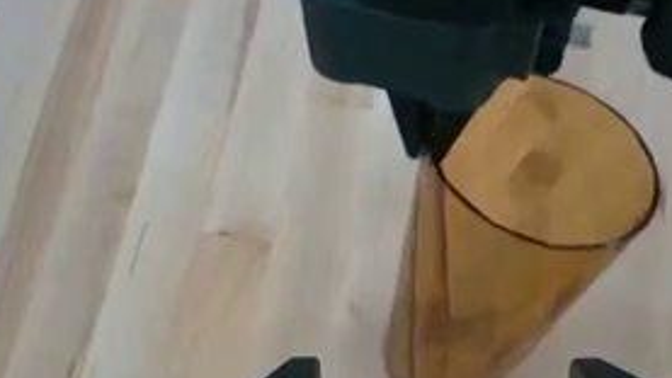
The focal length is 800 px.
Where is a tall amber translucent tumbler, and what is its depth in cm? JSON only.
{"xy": [513, 236], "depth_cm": 26.5}
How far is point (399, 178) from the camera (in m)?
0.468
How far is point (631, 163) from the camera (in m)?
0.286
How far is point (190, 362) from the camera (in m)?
0.435
